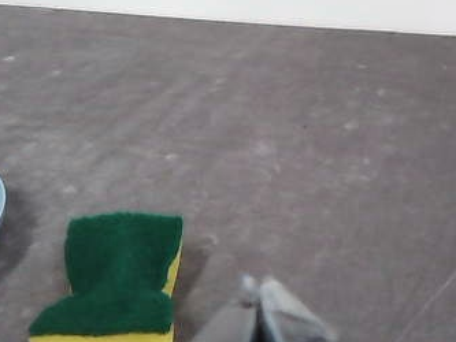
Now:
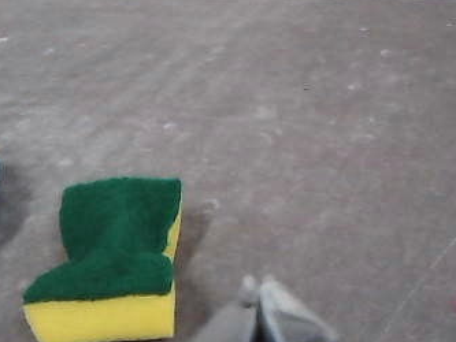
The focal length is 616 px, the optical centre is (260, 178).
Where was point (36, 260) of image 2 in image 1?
[39, 289]
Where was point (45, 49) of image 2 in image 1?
[52, 71]
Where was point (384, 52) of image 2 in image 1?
[381, 92]
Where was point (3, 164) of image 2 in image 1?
[9, 190]
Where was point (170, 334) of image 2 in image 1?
out of view
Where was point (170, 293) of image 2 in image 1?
[169, 332]
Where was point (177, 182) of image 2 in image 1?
[178, 220]
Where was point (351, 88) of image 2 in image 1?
[348, 127]
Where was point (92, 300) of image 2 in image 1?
[96, 336]
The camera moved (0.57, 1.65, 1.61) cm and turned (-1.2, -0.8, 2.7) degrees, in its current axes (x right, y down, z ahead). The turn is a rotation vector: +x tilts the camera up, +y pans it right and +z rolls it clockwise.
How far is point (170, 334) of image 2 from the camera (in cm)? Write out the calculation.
Match in image 1: out of view, so can't triangulate
Depth ~ 28.8 cm
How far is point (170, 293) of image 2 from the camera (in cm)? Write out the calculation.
Match in image 1: (169, 332)
Lens distortion: small
Without the rotation = (169, 332) rotated by (1.2, 0.8, -2.7) degrees = (185, 322)
Shift in y = 322 - 293 = 29 px
Pixels from centre = 322 - 178 = 144 px
Depth = (focal length * move down - pixels from centre * move ahead) / shift = (616 * 1.65 - 144 * 1.61) / 29 = (1016.4 - 231.84) / 29 = 784.56 / 29 = 27.1 cm
